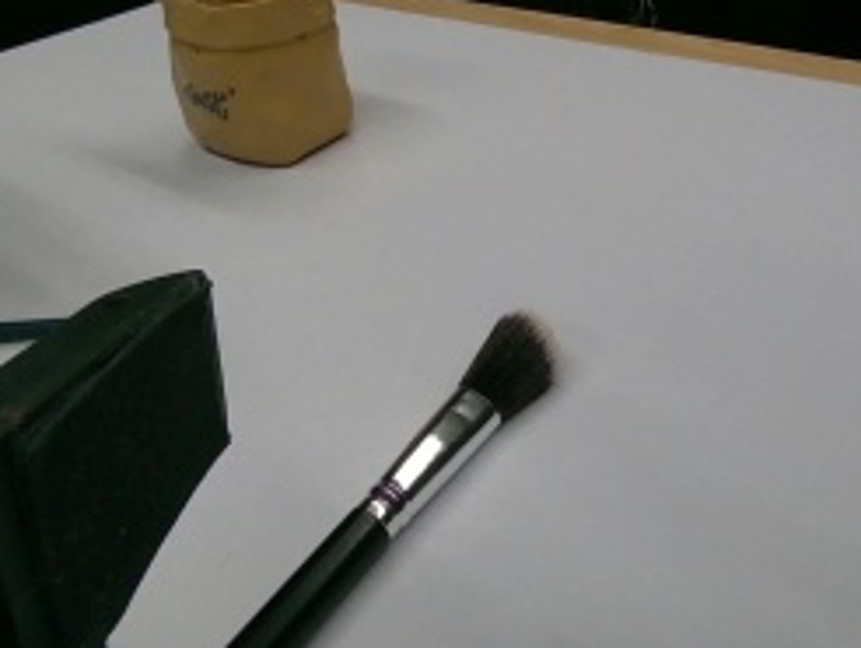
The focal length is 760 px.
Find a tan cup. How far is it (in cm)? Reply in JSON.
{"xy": [257, 64], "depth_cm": 33.0}
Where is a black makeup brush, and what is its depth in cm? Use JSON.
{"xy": [456, 429], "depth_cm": 20.2}
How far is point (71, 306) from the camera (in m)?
0.275
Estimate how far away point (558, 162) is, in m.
0.348
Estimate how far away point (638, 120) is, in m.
0.382
